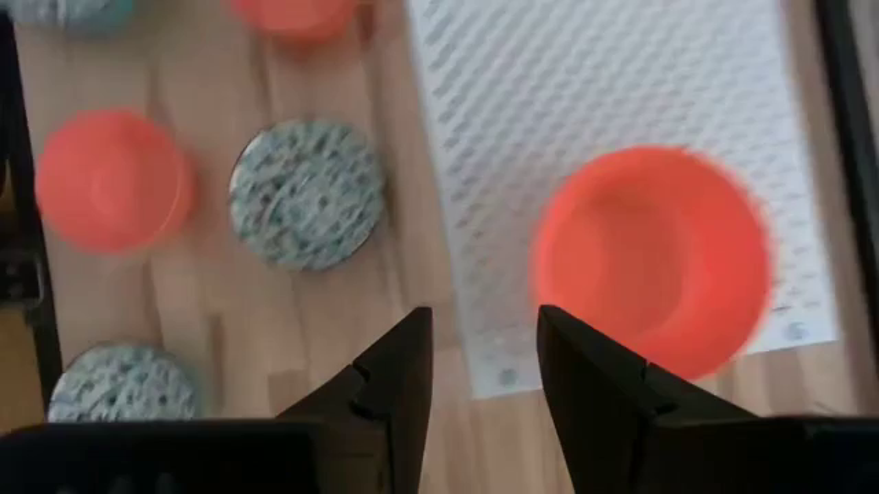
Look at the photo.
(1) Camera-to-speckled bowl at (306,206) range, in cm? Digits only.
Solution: 39.7
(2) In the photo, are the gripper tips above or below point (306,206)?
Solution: below
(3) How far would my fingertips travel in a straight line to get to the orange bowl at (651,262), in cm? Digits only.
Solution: 18.1
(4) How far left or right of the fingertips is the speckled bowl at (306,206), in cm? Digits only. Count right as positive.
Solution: -13.6
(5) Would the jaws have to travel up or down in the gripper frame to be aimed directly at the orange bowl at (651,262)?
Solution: down
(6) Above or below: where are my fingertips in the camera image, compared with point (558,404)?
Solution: above
